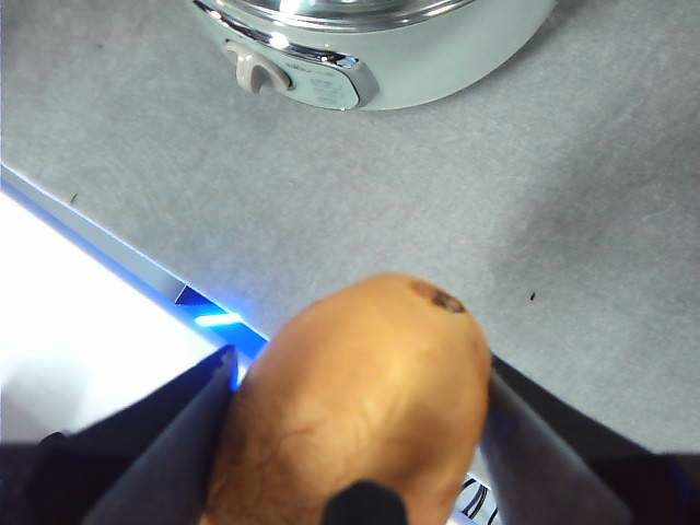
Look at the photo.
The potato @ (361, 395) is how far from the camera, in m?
Roughly 0.092 m.
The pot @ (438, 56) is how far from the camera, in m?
Roughly 0.255 m.
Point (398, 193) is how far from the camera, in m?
Roughly 0.354 m.
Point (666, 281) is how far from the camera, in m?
Roughly 0.332 m.
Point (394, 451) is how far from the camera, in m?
Roughly 0.090 m.
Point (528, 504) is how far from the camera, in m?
Roughly 0.098 m.
